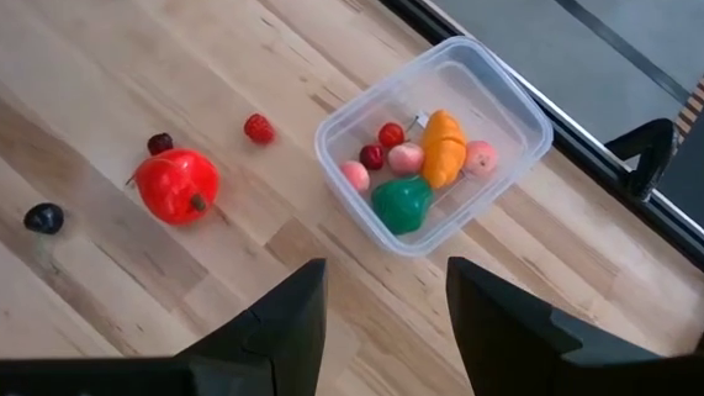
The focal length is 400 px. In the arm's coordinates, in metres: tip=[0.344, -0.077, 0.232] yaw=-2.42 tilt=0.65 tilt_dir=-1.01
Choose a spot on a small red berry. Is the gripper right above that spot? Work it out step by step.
Small red berry: at (260, 130)
Going straight down, the gripper lands at: (333, 305)
Offset right in the picture ≈ -0.068 m
Offset up in the picture ≈ 0.147 m
Picture right, in the arm's axes = (cos(yaw), sin(yaw)) = (cos(-2.42), sin(-2.42)) = (-0.751, -0.661)
Picture up, in the arm's axes = (-sin(yaw), cos(yaw)) = (0.661, -0.751)
Move = offset right × picture right + offset up × picture up = -0.068 × (-0.751, -0.661) + 0.147 × (0.661, -0.751) = (0.148, -0.065) m
Target = tip + move = (0.344, -0.077) + (0.148, -0.065) = (0.492, -0.142) m
Distance to move = √(0.148² + (-0.065)²) = 0.162 m
Lined up (within 0.02 m)? 0.162 ≥ 0.02, so no
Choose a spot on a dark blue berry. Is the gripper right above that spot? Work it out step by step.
Dark blue berry: at (43, 217)
Going straight down, the gripper lands at: (333, 305)
Offset right in the picture ≈ -0.225 m
Offset up in the picture ≈ 0.062 m
Picture right, in the arm's axes = (cos(yaw), sin(yaw)) = (cos(-2.42), sin(-2.42)) = (-0.751, -0.661)
Picture up, in the arm's axes = (-sin(yaw), cos(yaw)) = (0.661, -0.751)
Move = offset right × picture right + offset up × picture up = -0.225 × (-0.751, -0.661) + 0.062 × (0.661, -0.751) = (0.210, 0.102) m
Target = tip + move = (0.344, -0.077) + (0.210, 0.102) = (0.554, 0.025) m
Distance to move = √(0.210² + 0.102²) = 0.233 m
Lined up (within 0.02 m)? 0.233 ≥ 0.02, so no
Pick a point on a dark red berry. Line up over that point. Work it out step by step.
Dark red berry: at (159, 143)
Going straight down, the gripper lands at: (333, 305)
Offset right in the picture ≈ -0.150 m
Offset up in the picture ≈ 0.129 m
Picture right, in the arm's axes = (cos(yaw), sin(yaw)) = (cos(-2.42), sin(-2.42)) = (-0.751, -0.661)
Picture up, in the arm's axes = (-sin(yaw), cos(yaw)) = (0.661, -0.751)
Move = offset right × picture right + offset up × picture up = -0.150 × (-0.751, -0.661) + 0.129 × (0.661, -0.751) = (0.198, 0.002) m
Target = tip + move = (0.344, -0.077) + (0.198, 0.002) = (0.542, -0.075) m
Distance to move = √(0.198² + 0.002²) = 0.198 m
Lined up already (within 0.02 m)? 0.198 ≥ 0.02, so no
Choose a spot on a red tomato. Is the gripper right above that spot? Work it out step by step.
Red tomato: at (176, 188)
Going straight down, the gripper lands at: (333, 305)
Offset right in the picture ≈ -0.121 m
Offset up in the picture ≈ 0.082 m
Picture right, in the arm's axes = (cos(yaw), sin(yaw)) = (cos(-2.42), sin(-2.42)) = (-0.751, -0.661)
Picture up, in the arm's axes = (-sin(yaw), cos(yaw)) = (0.661, -0.751)
Move = offset right × picture right + offset up × picture up = -0.121 × (-0.751, -0.661) + 0.082 × (0.661, -0.751) = (0.145, 0.018) m
Target = tip + move = (0.344, -0.077) + (0.145, 0.018) = (0.489, -0.059) m
Distance to move = √(0.145² + 0.018²) = 0.146 m
Lined up (within 0.02 m)? 0.146 ≥ 0.02, so no
